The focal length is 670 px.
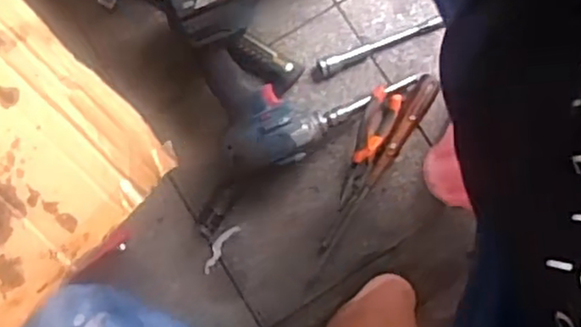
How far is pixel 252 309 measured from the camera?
84.3cm

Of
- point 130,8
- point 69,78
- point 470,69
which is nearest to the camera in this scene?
point 470,69

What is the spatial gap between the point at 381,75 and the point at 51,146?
1.598 feet

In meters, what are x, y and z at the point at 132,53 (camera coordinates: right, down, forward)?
(-0.202, -0.140, 0.840)

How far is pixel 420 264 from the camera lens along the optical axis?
860mm

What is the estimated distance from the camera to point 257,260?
2.768 feet

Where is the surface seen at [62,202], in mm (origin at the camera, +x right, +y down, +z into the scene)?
(-167, 28, 487)

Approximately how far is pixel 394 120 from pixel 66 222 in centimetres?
47.6

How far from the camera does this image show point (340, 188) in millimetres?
850

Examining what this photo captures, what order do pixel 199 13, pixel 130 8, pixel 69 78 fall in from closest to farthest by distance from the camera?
pixel 69 78, pixel 199 13, pixel 130 8

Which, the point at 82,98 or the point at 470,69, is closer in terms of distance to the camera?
the point at 470,69

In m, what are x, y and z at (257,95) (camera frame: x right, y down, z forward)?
(-0.041, -0.083, 0.815)

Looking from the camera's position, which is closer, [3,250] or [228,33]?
[3,250]

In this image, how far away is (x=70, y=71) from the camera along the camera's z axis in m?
0.49

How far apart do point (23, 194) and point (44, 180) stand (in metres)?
0.02

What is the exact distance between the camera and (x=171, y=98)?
852mm

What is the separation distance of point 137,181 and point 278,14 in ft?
1.46

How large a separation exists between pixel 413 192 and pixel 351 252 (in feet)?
0.35

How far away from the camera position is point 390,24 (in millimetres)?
870

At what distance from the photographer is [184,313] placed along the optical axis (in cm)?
81.6

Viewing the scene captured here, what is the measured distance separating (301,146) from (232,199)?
107mm

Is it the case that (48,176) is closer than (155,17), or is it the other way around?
(48,176)

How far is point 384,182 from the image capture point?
855mm
